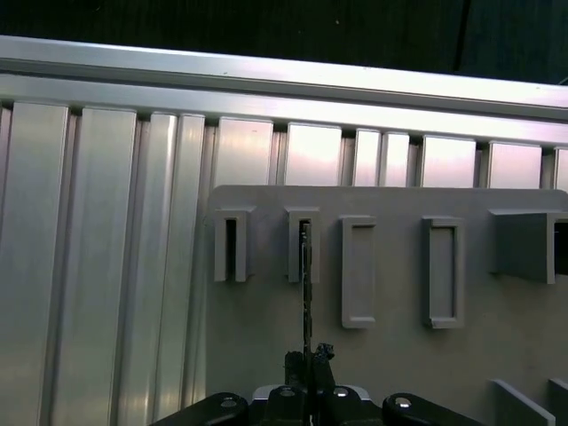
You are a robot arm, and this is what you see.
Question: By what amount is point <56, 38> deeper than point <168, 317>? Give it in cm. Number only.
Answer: 81.0

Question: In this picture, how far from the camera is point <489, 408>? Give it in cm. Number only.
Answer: 19.4

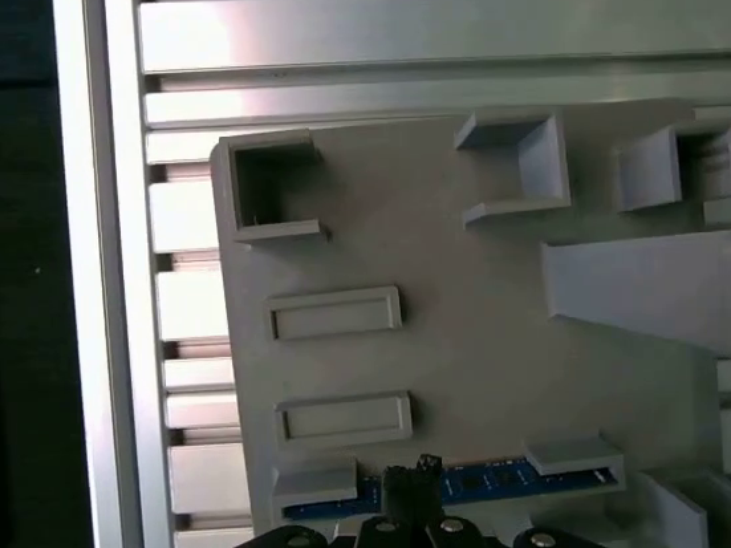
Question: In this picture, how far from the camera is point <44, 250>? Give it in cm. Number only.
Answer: 105.4

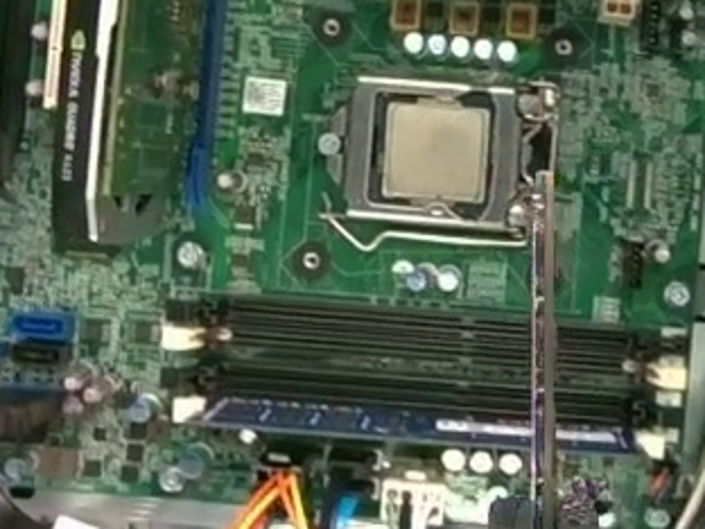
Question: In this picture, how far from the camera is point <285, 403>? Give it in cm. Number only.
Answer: 28.6

